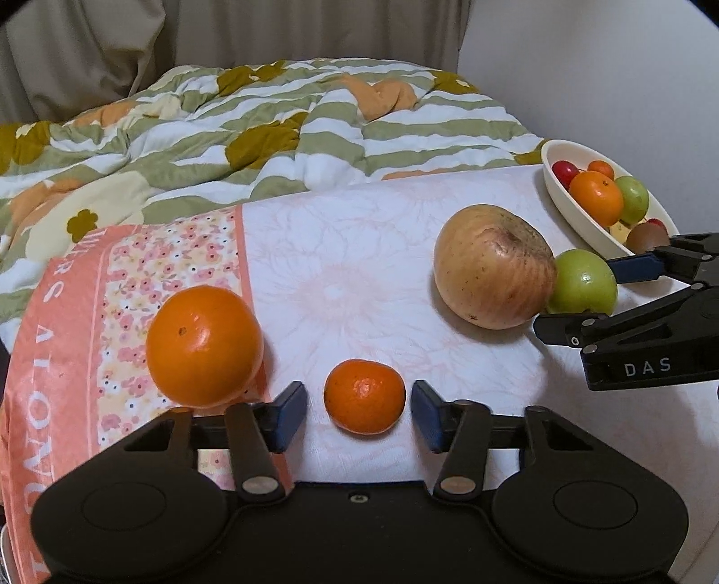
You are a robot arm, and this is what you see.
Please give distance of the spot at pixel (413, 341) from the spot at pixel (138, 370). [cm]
It comes to 16.0 centimetres.
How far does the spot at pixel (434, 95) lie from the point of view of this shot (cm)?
77.7 centimetres or so.
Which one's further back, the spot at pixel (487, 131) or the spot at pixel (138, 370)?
The spot at pixel (487, 131).
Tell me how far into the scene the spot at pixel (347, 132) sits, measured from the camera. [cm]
Estimated at 57.5 centimetres.
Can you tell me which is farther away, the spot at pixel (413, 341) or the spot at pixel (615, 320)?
The spot at pixel (413, 341) sits farther back.
